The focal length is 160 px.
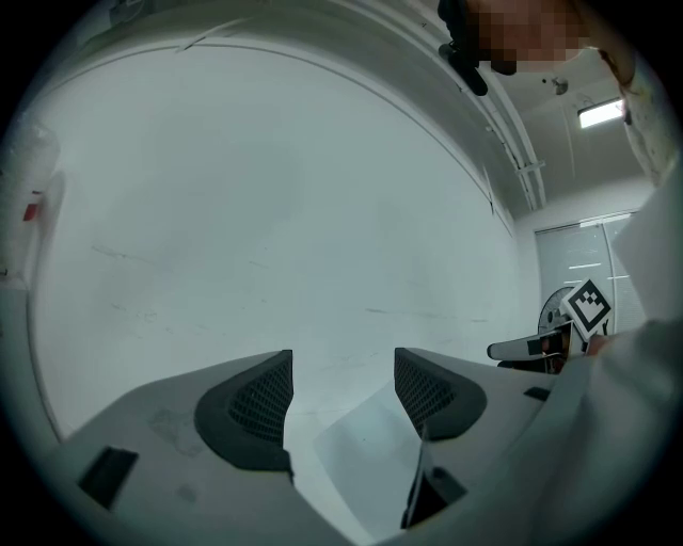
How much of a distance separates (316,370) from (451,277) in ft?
2.192

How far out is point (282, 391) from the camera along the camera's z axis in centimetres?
7.3

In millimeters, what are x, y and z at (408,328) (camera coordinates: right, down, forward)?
(220, 195, 507)

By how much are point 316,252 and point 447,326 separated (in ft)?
2.083

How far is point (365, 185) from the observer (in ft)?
1.588

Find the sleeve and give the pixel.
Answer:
(367, 447)

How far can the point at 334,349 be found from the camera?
395 mm

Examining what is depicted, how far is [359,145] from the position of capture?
49.3 centimetres

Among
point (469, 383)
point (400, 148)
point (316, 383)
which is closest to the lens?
point (469, 383)

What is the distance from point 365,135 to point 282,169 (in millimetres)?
380

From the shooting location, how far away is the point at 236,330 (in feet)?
0.994

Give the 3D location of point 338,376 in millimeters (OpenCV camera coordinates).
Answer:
(-12, 287, 391)

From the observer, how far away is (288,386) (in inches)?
3.14

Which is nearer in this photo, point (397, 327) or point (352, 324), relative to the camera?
point (352, 324)

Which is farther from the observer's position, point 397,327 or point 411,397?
point 397,327

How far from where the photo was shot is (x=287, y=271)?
14.34 inches

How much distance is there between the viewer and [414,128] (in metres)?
0.684

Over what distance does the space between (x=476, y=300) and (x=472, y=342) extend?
24.5 cm
